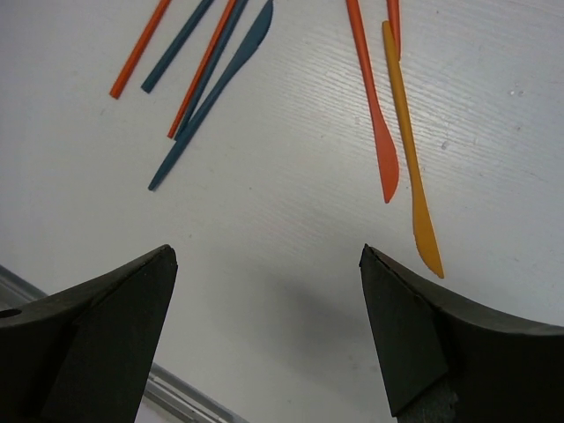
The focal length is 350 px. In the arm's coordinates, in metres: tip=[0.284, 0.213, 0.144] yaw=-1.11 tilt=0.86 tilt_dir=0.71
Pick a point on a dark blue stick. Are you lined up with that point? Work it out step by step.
Dark blue stick: at (256, 35)
Going straight down, the gripper lands at: (320, 228)
Error right in the image ≈ -0.053 m
Error up in the image ≈ 0.152 m
Image right, in the arm's axes = (cos(yaw), sin(yaw)) = (cos(-1.11), sin(-1.11)) = (0.445, -0.896)
Image up, in the arm's axes = (-sin(yaw), cos(yaw)) = (0.896, 0.445)
Move = error right × image right + error up × image up = -0.053 × (0.445, -0.896) + 0.152 × (0.896, 0.445) = (0.113, 0.115) m
Goal = tip + move = (0.284, 0.213) + (0.113, 0.115) = (0.397, 0.328) m
Distance to move = √(0.113² + 0.115²) = 0.161 m
Lined up (within 0.02 m)? 0.161 ≥ 0.02, so no
